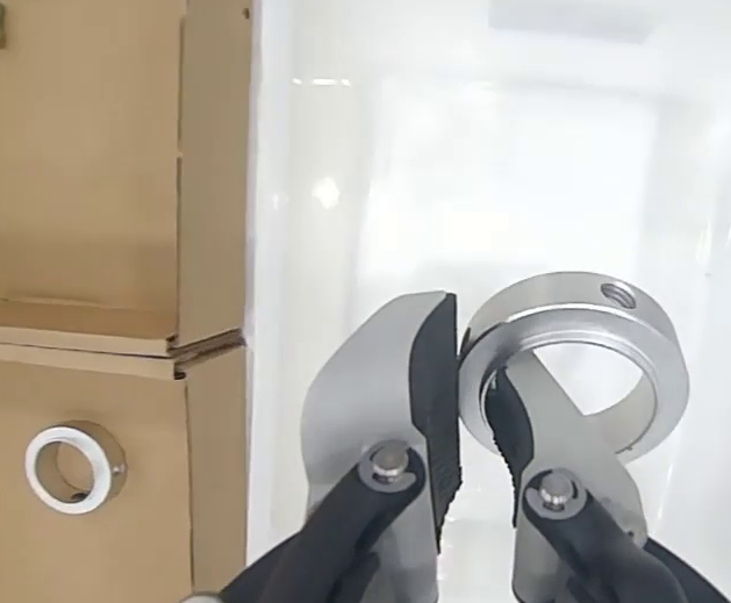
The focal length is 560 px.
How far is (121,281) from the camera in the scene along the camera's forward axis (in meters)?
0.317

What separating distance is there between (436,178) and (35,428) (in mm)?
262

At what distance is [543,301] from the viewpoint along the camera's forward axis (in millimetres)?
110

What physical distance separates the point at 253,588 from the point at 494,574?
0.248m

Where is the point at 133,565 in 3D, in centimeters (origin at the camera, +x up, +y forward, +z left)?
(-15.1, 32.9, 13.3)

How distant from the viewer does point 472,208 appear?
275 mm

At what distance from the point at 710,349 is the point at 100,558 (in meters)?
0.358

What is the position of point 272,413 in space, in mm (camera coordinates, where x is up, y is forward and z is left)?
(-59, 301, 48)

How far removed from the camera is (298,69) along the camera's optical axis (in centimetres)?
28.6

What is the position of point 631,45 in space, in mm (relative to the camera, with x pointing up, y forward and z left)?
(122, 252, -125)

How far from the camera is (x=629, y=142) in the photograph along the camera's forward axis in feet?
0.844

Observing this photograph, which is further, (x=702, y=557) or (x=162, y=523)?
(x=162, y=523)

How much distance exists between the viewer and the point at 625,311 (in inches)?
4.14

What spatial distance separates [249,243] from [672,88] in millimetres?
221

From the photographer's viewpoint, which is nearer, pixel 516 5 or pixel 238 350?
pixel 516 5

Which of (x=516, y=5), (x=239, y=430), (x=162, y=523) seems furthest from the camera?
(x=162, y=523)

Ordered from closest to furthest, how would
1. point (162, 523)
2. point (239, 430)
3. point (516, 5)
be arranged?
point (516, 5)
point (239, 430)
point (162, 523)

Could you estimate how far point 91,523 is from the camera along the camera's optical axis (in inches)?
13.11

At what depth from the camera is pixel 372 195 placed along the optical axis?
0.284 m

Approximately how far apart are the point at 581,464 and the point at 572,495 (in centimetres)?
1.1

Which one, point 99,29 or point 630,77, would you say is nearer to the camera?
point 630,77

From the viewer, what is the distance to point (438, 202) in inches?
10.95

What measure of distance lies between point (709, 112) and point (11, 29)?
0.357 metres
